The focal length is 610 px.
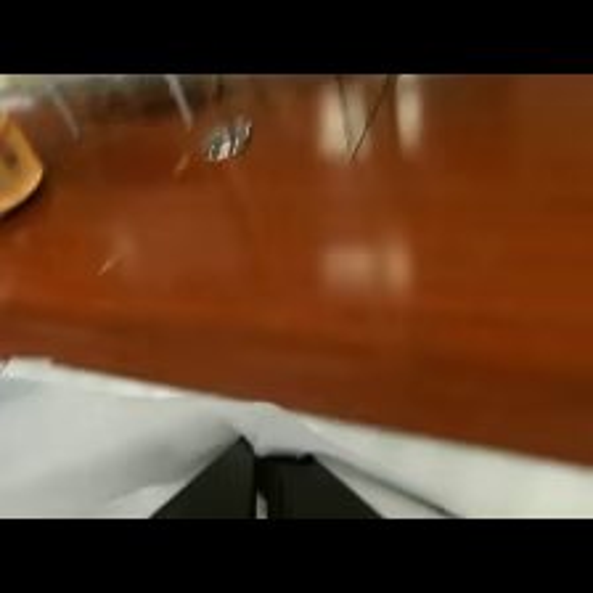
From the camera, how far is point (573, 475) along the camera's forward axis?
2.150 feet

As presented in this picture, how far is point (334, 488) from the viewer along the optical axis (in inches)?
5.69
